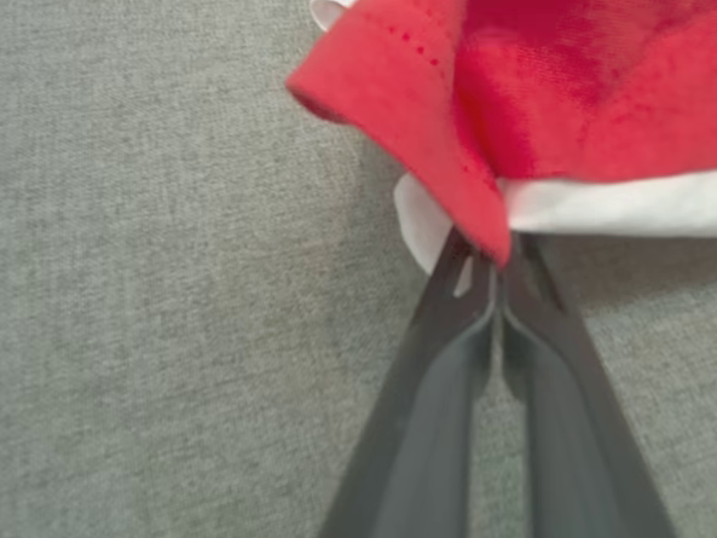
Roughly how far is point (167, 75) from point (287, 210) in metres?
0.054

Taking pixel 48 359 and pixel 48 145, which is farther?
pixel 48 145

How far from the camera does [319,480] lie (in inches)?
4.48

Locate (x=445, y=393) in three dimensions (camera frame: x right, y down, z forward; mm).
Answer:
(10, 14, 70)

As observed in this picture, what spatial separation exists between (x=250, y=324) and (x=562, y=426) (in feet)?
0.247

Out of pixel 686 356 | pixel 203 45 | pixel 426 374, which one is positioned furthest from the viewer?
pixel 203 45

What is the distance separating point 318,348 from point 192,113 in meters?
0.070

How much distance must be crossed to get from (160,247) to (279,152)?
0.111 ft

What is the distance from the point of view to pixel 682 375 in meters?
0.117

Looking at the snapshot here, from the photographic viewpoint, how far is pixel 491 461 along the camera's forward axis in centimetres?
11.3

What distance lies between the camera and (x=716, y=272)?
0.126 meters

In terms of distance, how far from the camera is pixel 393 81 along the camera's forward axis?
0.278 ft

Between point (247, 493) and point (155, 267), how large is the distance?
5.0 centimetres

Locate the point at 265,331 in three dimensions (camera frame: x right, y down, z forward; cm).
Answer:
(-1.8, 1.2, 12.6)

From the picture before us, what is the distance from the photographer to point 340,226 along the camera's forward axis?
0.444ft

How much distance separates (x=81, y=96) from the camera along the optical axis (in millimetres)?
156

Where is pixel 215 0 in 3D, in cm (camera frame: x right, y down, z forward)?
(-4.2, -7.9, 17.4)

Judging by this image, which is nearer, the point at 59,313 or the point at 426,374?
the point at 426,374

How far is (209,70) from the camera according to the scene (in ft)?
0.524

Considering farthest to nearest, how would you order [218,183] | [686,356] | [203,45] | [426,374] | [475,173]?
[203,45], [218,183], [686,356], [475,173], [426,374]

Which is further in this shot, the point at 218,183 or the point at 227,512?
the point at 218,183

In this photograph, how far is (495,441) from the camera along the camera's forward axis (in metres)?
0.114

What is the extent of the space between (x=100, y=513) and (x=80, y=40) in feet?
0.392
